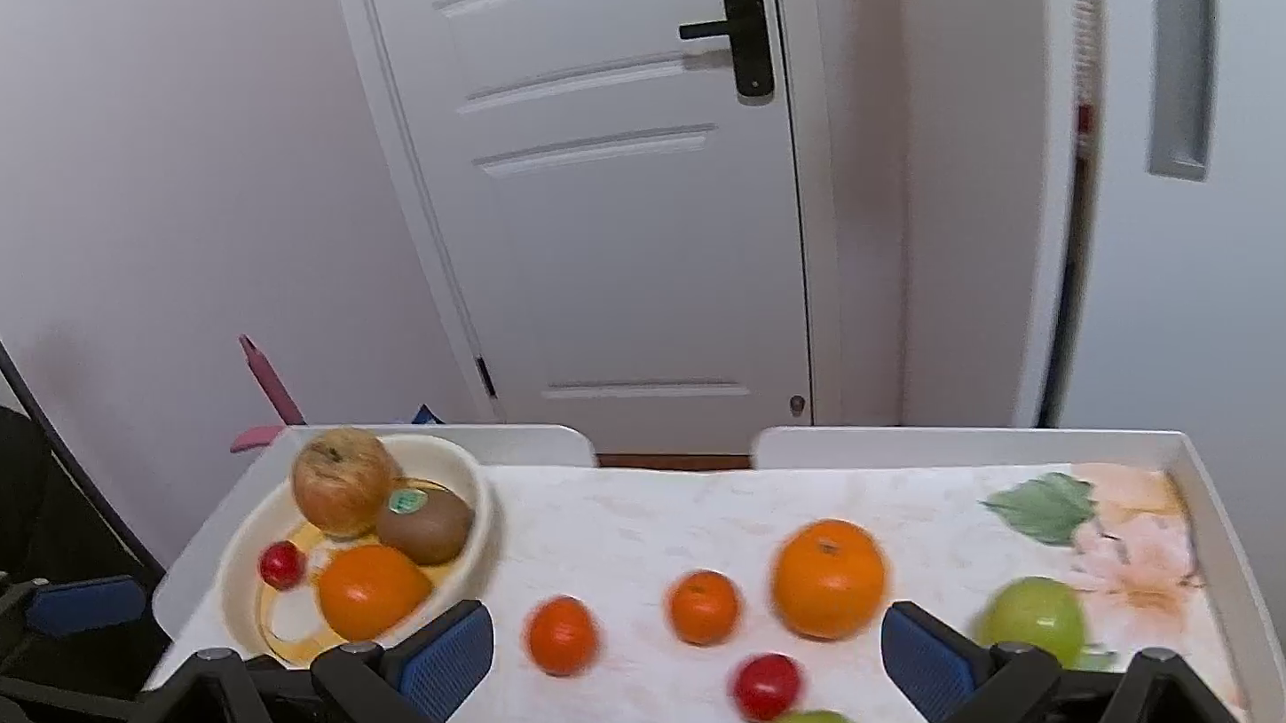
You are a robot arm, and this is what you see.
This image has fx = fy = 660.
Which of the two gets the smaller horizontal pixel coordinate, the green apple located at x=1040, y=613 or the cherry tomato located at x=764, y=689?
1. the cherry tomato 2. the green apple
1
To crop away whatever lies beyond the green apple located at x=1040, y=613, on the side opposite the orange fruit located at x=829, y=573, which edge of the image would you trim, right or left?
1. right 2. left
1
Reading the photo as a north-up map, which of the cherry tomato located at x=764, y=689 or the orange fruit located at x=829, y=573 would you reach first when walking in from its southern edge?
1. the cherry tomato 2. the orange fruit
1
